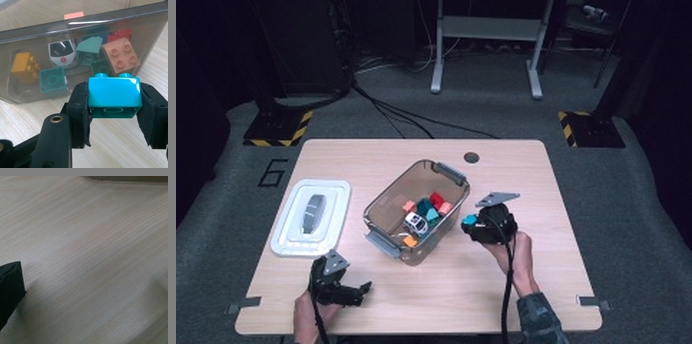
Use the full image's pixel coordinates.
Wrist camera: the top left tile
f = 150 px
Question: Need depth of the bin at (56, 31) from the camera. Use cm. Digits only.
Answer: 9.5

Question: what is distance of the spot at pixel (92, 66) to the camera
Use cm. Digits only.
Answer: 15.8

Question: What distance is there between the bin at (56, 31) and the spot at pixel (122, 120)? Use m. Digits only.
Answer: 0.141

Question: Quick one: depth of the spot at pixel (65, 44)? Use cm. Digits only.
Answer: 11.7

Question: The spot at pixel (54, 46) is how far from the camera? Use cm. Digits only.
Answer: 11.8

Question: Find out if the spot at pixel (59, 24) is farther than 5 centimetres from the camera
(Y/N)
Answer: Y

